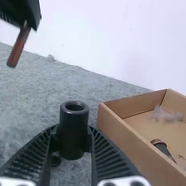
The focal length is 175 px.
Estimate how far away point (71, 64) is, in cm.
56.1
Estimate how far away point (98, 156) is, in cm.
9.3
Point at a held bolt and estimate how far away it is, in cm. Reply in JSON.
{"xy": [17, 46], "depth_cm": 16.3}
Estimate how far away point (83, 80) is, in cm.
46.1
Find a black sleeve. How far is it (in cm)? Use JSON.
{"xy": [73, 128], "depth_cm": 11.0}
